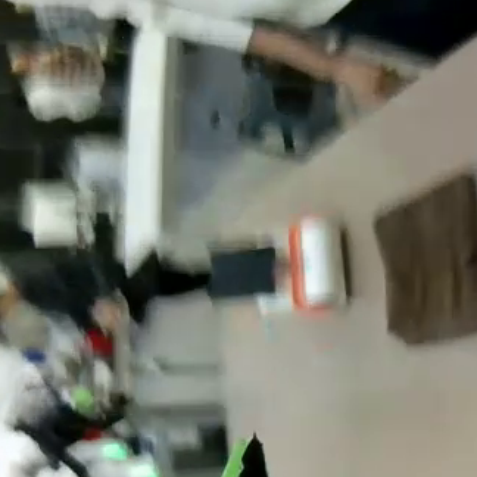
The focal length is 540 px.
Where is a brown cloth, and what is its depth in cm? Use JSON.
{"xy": [437, 286], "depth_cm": 53.2}
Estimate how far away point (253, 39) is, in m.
0.76
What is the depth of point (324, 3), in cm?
60.4
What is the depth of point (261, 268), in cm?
68.3
